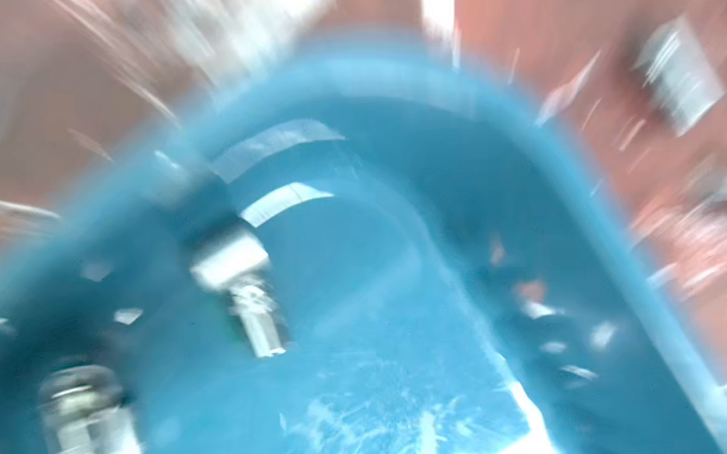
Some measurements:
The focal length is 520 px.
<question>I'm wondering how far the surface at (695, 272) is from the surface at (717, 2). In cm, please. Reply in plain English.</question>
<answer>7.9 cm</answer>
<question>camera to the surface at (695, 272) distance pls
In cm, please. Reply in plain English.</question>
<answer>Roughly 18.9 cm from the viewpoint.</answer>
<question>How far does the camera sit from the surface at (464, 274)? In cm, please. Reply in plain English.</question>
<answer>16.5 cm or so.</answer>
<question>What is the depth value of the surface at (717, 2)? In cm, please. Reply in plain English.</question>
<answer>19.1 cm.</answer>
